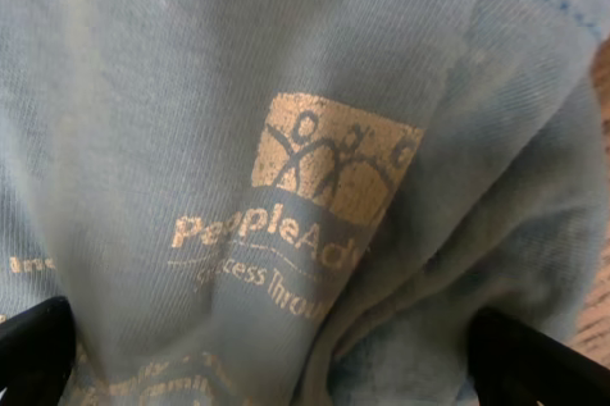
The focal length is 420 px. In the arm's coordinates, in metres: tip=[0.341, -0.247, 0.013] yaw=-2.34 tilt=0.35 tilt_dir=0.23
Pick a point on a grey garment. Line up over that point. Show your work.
Grey garment: at (149, 124)
Where the gripper would land: (270, 324)
Gap right in the image ≈ -0.018 m
Gap up in the image ≈ 0.047 m
Image right, in the arm's axes = (cos(yaw), sin(yaw)) = (cos(-2.34), sin(-2.34)) = (-0.696, -0.718)
Image up, in the arm's axes = (-sin(yaw), cos(yaw)) = (0.718, -0.696)
Move = gap right × image right + gap up × image up = -0.018 × (-0.696, -0.718) + 0.047 × (0.718, -0.696) = (0.046, -0.020) m
Goal = tip + move = (0.341, -0.247) + (0.046, -0.020) = (0.387, -0.267) m
Distance to move = √(0.046² + (-0.020)²) = 0.050 m
Lined up already (within 0.02 m)? 0.050 ≥ 0.02, so no
